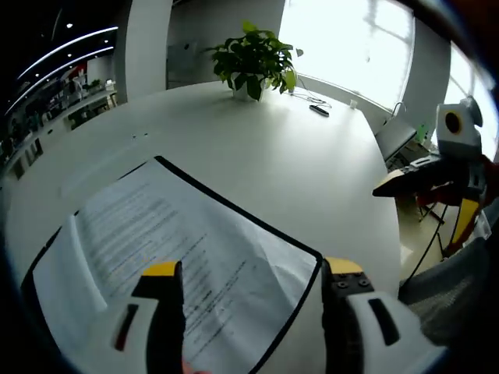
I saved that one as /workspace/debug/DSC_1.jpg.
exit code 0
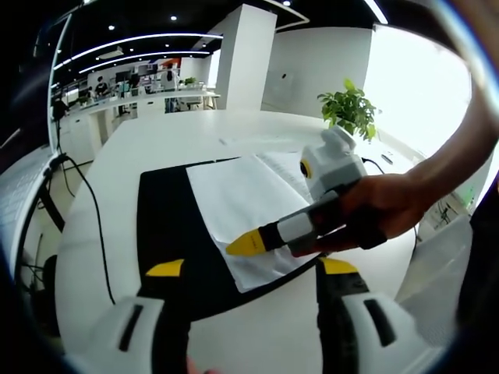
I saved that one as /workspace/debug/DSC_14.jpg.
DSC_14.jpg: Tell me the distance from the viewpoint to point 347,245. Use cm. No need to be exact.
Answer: The estimated depth of point 347,245 from the camera is 16 cm.
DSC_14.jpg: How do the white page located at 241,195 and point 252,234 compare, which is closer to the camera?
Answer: Between the white page located at 241,195 and point 252,234, the lens is nearest to point 252,234.
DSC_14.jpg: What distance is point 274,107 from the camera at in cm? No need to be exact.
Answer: Point 274,107 sits 331 cm from the camera.
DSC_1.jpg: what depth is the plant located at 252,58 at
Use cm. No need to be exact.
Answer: As far as I can tell, the plant located at 252,58 is 47 cm from the camera.
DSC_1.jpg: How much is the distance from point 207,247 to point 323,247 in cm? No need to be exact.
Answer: The segment joining point 207,247 and point 323,247 has a length of 14 cm.
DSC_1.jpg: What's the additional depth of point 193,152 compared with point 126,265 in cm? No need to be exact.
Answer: Seen from the camera, point 193,152 lies further off than point 126,265 by about 18 cm.
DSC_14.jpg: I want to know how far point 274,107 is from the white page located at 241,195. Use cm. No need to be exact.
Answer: The real-world distance between point 274,107 and the white page located at 241,195 is approximately 353 cm.
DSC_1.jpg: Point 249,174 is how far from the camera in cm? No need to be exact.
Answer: The range from the camera to point 249,174 is 27 cm.
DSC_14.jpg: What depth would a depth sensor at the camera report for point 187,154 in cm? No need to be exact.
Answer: The estimated depth of point 187,154 from the camera is 42 cm.
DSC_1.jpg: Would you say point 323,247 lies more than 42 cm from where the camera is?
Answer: no
